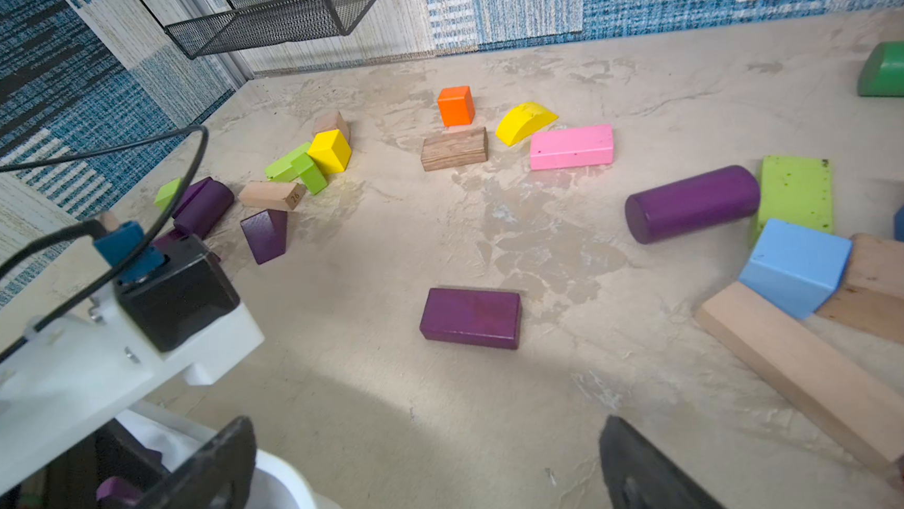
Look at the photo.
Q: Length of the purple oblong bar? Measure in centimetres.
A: 6.0 cm.
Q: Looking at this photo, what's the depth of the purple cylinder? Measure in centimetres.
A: 20.1 cm.
